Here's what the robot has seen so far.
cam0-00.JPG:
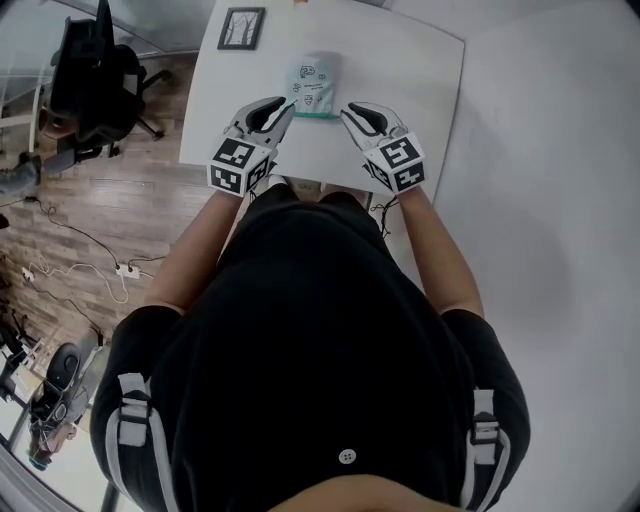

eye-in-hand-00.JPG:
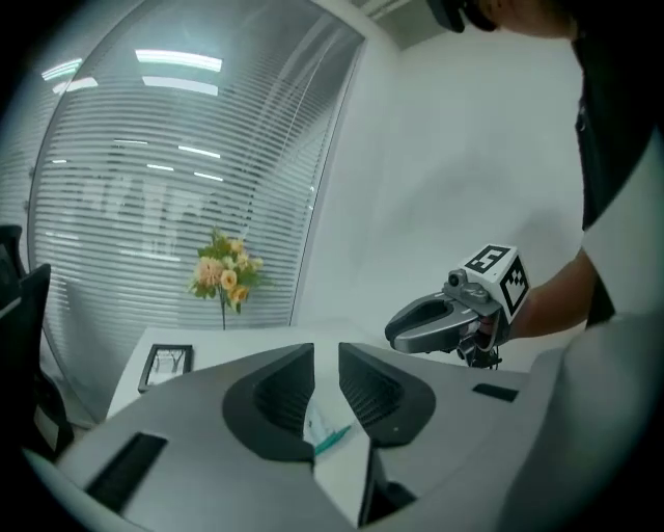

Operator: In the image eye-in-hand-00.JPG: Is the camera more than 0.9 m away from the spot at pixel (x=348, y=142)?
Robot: no
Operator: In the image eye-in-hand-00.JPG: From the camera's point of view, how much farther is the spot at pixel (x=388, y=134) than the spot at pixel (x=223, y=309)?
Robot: approximately 0.211 m
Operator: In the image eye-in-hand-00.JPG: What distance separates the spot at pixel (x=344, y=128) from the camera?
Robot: approximately 0.547 m
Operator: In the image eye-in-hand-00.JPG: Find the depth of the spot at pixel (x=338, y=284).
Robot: approximately 0.725 m
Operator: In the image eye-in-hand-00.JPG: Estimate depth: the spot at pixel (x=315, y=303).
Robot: approximately 0.679 m
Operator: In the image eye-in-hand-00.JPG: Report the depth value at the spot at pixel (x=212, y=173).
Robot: approximately 0.364 m
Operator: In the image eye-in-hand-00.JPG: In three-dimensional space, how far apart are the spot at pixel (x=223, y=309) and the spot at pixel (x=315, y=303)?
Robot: approximately 0.369 m
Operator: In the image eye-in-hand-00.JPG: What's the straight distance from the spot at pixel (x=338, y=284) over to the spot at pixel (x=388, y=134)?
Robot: approximately 0.831 m
